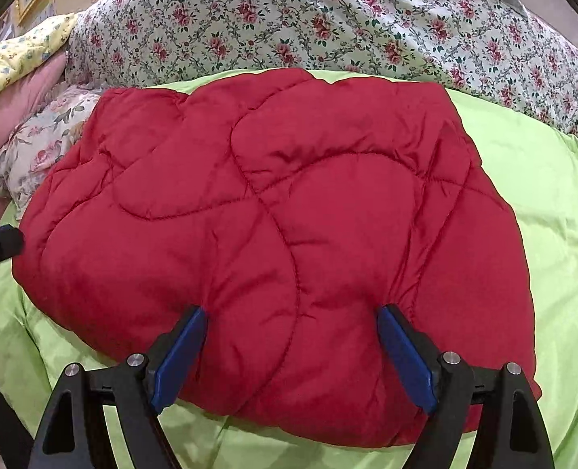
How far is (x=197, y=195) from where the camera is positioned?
5.11 inches

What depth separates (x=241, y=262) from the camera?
4.37 inches

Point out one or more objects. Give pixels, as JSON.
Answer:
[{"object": "yellow printed cushion", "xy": [10, 65]}, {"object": "lime-green smooth bedsheet", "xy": [547, 207]}, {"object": "white rose-patterned floral quilt", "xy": [325, 21]}]

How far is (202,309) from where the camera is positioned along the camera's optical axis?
0.328 ft

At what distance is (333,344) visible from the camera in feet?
0.307

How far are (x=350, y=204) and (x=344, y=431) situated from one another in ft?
0.362

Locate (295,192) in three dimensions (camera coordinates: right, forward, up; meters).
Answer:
(0.003, 0.128, 0.022)

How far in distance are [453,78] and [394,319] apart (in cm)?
53.0

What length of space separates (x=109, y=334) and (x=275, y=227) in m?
0.113

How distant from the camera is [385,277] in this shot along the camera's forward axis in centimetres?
10.4

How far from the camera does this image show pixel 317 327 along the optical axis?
9.7cm

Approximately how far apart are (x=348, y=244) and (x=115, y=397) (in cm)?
10.9

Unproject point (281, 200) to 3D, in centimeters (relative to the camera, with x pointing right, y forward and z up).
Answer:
(-0.4, 12.7, 1.7)

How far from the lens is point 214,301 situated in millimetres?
105

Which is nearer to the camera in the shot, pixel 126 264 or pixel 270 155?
pixel 126 264

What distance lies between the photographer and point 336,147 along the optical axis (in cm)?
14.5

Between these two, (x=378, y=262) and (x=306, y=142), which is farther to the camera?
(x=306, y=142)

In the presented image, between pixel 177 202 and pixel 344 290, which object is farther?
pixel 177 202
